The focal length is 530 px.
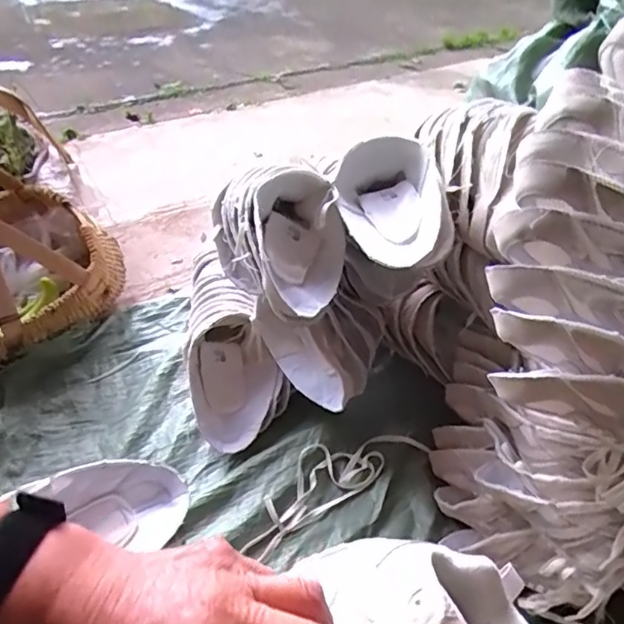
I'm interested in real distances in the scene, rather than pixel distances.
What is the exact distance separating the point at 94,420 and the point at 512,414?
0.671 metres

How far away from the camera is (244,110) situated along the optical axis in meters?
2.361

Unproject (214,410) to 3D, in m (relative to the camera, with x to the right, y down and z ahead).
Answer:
(-0.165, 0.166, 0.901)

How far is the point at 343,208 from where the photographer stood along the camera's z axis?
2.457 feet

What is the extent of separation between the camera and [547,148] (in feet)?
1.885

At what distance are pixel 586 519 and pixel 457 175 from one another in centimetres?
46.7

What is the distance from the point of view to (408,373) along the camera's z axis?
993 mm

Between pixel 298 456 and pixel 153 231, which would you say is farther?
pixel 153 231

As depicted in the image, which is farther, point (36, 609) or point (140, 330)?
point (140, 330)

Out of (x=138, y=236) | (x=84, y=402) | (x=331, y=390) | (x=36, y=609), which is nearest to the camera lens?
(x=36, y=609)

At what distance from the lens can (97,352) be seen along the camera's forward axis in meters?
1.048

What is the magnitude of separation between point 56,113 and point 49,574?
210.0cm

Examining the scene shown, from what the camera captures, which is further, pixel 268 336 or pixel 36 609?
pixel 268 336

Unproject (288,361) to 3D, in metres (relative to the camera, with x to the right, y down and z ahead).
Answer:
(-0.040, 0.084, 0.899)

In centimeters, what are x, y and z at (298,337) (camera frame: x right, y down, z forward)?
(-2.3, 4.5, 92.9)

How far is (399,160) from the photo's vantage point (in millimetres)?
811

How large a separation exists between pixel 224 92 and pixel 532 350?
2490mm

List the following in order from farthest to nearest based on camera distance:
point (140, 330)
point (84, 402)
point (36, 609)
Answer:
point (140, 330), point (84, 402), point (36, 609)

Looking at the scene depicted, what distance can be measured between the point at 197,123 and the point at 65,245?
1.288m

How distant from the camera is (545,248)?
1.750ft

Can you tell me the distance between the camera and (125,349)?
3.450 feet

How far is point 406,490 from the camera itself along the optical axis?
810 millimetres

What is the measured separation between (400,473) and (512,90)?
0.918 m
